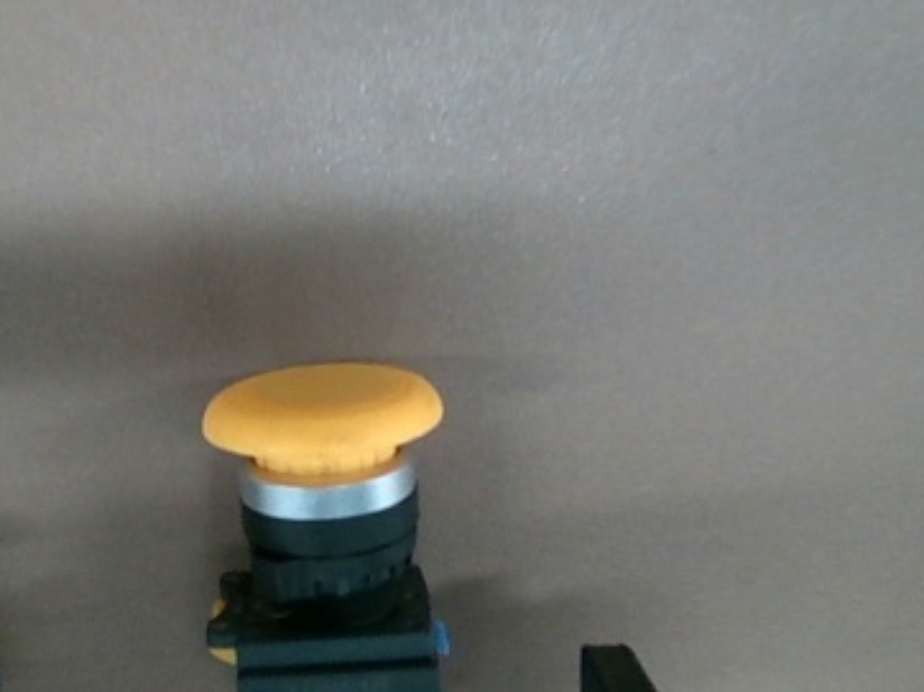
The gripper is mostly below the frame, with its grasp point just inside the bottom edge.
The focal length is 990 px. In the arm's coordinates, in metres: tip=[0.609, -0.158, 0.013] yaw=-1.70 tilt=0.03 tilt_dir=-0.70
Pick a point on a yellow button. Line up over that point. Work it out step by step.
Yellow button: at (322, 563)
Going straight down, the gripper lands at: (290, 667)
Gap right in the picture ~ 0.006 m
Gap up in the picture ~ 0.018 m
Picture right, in the arm's axes = (cos(yaw), sin(yaw)) = (cos(-1.70), sin(-1.70)) = (-0.129, -0.992)
Picture up, in the arm's axes = (-sin(yaw), cos(yaw)) = (0.992, -0.129)
Move = gap right * picture right + gap up * picture up = 0.006 * (-0.129, -0.992) + 0.018 * (0.992, -0.129) = (0.017, -0.008) m
Goal = tip + move = (0.609, -0.158) + (0.017, -0.008) = (0.626, -0.166) m
Length of the move = sqrt(0.017**2 + (-0.008)**2) = 0.019 m
Lined up to begin with (within 0.02 m)? 0.019 < 0.02, so yes
